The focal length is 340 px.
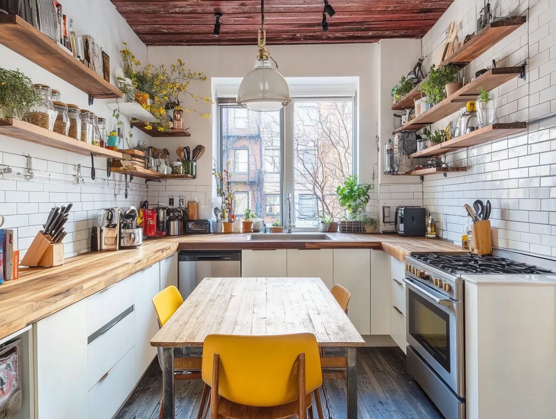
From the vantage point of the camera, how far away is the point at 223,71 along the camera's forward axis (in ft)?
12.5

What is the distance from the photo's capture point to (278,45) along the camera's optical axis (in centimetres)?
379

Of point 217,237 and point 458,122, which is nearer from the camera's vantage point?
point 458,122

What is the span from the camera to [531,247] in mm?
2035

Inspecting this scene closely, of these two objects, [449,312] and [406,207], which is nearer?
[449,312]

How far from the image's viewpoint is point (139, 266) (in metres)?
2.21

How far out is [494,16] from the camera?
2.38 meters

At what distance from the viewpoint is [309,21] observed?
332 centimetres

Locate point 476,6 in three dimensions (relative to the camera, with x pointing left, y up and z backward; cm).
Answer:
(-150, 154, -260)

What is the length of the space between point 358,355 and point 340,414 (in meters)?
0.95

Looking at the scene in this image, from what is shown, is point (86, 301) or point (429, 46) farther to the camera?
point (429, 46)

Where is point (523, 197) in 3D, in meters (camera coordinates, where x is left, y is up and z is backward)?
(-1.49, 0.07, -2.09)

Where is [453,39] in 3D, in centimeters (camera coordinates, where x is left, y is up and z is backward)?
(-141, 136, -276)

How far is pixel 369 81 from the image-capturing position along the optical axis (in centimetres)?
382

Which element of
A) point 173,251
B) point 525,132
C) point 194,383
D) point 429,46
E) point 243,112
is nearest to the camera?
point 525,132

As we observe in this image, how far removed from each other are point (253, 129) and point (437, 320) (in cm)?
296

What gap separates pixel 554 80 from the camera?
1.84 m

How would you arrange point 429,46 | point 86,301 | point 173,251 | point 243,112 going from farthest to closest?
point 243,112 > point 429,46 > point 173,251 > point 86,301

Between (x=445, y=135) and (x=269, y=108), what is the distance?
5.45 feet

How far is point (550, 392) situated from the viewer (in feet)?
5.41

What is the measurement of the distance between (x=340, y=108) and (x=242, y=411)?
11.6ft

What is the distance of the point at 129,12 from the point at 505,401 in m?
3.95

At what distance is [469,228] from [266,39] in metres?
2.76
